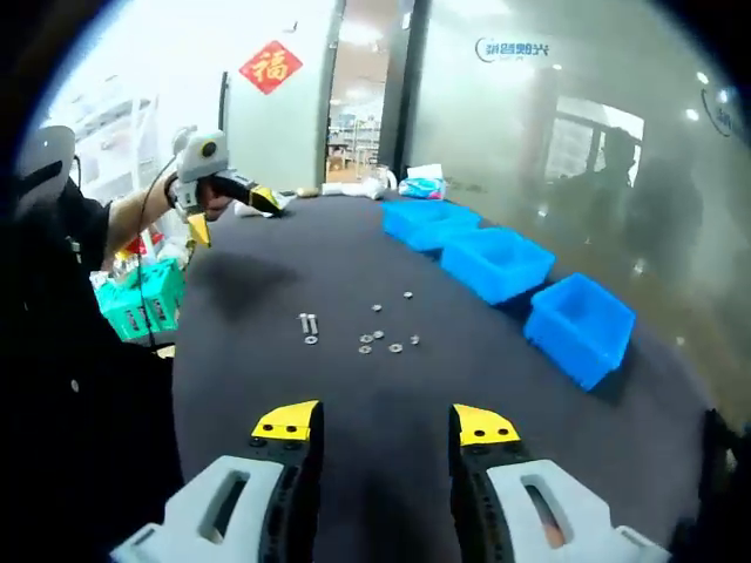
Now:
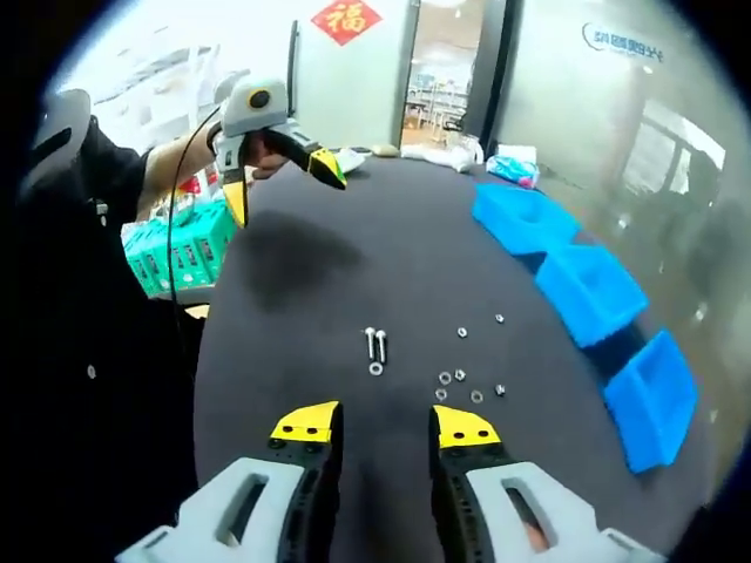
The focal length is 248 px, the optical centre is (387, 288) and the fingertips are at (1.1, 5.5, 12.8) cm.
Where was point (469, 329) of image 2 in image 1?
[384, 305]
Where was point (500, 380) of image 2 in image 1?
[414, 333]
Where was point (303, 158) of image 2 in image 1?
[245, 195]
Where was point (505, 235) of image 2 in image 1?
[412, 237]
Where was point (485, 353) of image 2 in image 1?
[399, 319]
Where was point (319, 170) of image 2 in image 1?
[259, 202]
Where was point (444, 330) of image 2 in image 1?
[363, 309]
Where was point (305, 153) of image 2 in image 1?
[246, 190]
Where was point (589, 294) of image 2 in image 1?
[491, 264]
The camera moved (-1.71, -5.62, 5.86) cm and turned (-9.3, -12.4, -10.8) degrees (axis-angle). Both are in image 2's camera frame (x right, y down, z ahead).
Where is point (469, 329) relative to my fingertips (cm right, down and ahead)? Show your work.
Match in image 1: (384, 305)
Lens distortion: small
With the camera's turn undone = (384, 305) rotated by (9.3, 12.4, 10.8) degrees = (439, 269)
Parallax in y = 269 - 329 = -60 px
Pixels from centre = 269 - 288 = -19 px
Depth = (focal length * move down - pixels from centre * move ahead) / parallax = (248 * (-5.62) - (-19) * 5.86) / (-60) = (-1393.76 - (-111.34)) / (-60) = -1282.42 / (-60) = 21.4 cm
Right of the camera: about 7.5 cm
Down from the camera: about 3.6 cm
Offset = (right, down, depth) - fingertips = (7.5, 3.6, 21.4) - (1.1, 5.5, 12.8) = (6.4, -1.9, 8.6) cm
Between the fingers? no
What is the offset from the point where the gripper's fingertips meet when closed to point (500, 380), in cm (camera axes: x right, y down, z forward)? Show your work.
Match in image 1: (414, 333)
Lens distortion: too large to triangulate
Estimated depth: about 17.4 cm
Right of the camera: about 9.1 cm
Down from the camera: about 7.3 cm
Offset = (right, down, depth) - fingertips = (9.1, 7.3, 17.4) - (1.1, 5.5, 12.8) = (8.0, 1.8, 4.6) cm
Between the fingers? no
